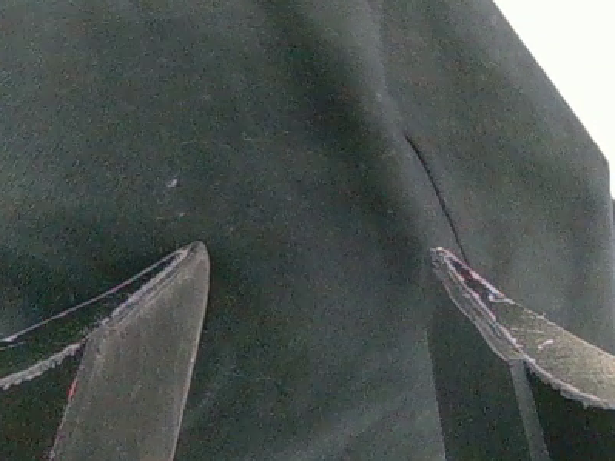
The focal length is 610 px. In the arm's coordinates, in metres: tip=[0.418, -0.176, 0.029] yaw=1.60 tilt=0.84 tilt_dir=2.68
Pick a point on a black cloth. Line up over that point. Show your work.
Black cloth: pixel (141, 34)
Spot straight below the gripper: (297, 252)
Offset right in the picture ≈ -0.036 m
Offset up in the picture ≈ 0.053 m
Picture right, in the arm's axes = (cos(yaw), sin(yaw)) = (cos(1.60), sin(1.60)) = (-0.029, 1.000)
Picture up, in the arm's axes = (-sin(yaw), cos(yaw)) = (-1.000, -0.029)
Move = offset right * picture right + offset up * picture up = -0.036 * (-0.029, 1.000) + 0.053 * (-1.000, -0.029) = (-0.052, -0.038) m
Goal = tip + move = (0.418, -0.176) + (-0.052, -0.038) = (0.366, -0.214) m
Length of the move = sqrt((-0.052)^2 + (-0.038)^2) = 0.064 m
Lined up before the move (within 0.02 m)? 0.064 >= 0.02, so no
